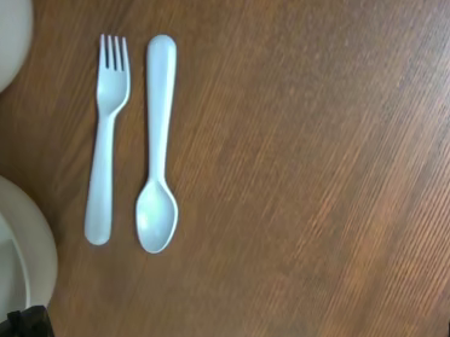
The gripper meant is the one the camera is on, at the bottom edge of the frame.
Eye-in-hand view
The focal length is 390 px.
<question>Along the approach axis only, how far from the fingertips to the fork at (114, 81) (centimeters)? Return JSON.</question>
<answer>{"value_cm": 22.7}</answer>
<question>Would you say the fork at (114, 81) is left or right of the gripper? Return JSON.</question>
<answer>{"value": "left"}</answer>
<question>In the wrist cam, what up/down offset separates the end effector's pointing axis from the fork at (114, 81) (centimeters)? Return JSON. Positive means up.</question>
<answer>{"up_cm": 2.0}</answer>
